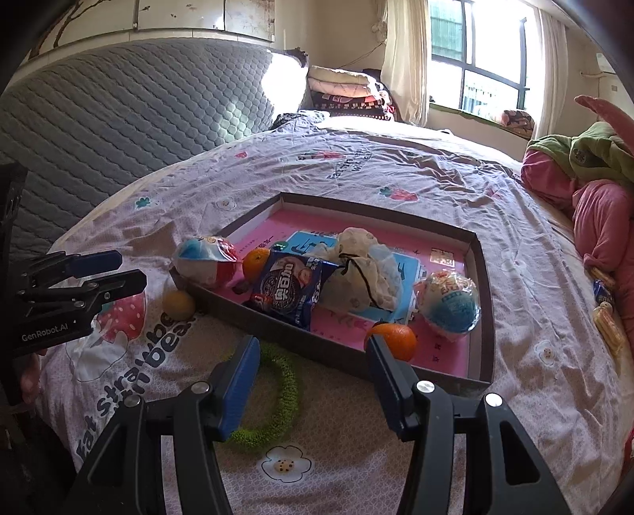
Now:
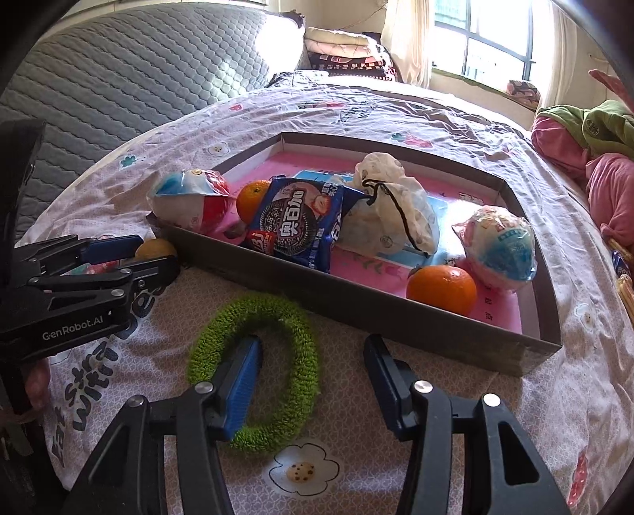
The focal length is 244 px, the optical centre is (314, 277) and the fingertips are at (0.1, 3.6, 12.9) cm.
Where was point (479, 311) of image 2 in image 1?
[427, 355]
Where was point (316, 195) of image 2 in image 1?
[302, 268]
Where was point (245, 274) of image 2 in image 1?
[248, 325]
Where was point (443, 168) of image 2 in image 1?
[420, 226]
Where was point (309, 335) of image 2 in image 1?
[292, 371]
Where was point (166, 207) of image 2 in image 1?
[187, 268]
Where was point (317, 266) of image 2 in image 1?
[301, 323]
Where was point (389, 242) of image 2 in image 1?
[356, 303]
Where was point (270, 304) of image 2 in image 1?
[266, 349]
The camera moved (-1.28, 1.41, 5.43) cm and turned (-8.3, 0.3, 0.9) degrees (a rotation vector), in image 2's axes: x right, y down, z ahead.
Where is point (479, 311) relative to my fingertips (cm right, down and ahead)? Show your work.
Match in image 1: (427, 355)
Lens distortion: too large to triangulate
Estimated depth: about 12.6 cm
Right of the camera: about 10.3 cm
Down from the camera: about 2.1 cm
Offset = (right, down, depth) - fingertips = (10.3, 2.1, 12.6) - (0.1, 3.6, 12.9) = (10.2, -1.5, -0.3) cm
Between the fingers? no
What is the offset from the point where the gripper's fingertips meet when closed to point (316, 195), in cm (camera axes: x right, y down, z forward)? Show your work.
Match in image 1: (302, 268)
Lens distortion: too large to triangulate
Estimated depth: about 14.3 cm
Right of the camera: about 0.1 cm
Down from the camera: about -5.0 cm
Offset = (right, down, depth) - fingertips = (0.1, -5.0, 14.3) - (0.1, 3.6, 12.9) = (0.0, -8.6, 1.4) cm
Between the fingers? no
